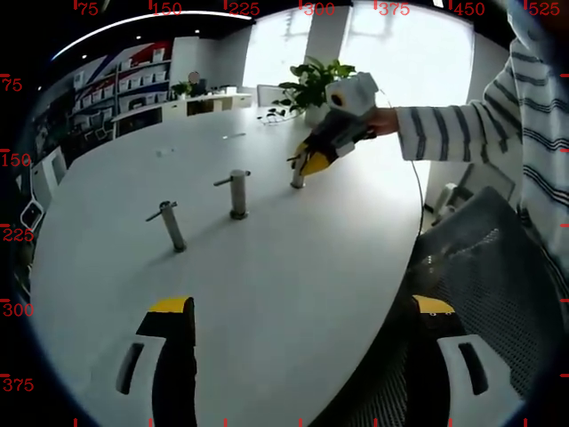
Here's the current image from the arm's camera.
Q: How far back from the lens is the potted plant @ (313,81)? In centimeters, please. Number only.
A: 69.0
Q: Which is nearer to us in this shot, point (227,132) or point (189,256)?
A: point (189,256)
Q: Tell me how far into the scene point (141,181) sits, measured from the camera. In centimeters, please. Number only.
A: 28.7
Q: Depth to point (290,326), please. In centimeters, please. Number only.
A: 15.2
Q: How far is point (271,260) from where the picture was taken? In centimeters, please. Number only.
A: 20.9
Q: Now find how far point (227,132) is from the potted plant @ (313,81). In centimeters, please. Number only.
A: 46.2
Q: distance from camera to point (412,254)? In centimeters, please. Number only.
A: 26.2
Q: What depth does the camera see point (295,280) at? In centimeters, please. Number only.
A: 19.3
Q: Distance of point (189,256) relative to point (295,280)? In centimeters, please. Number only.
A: 12.5
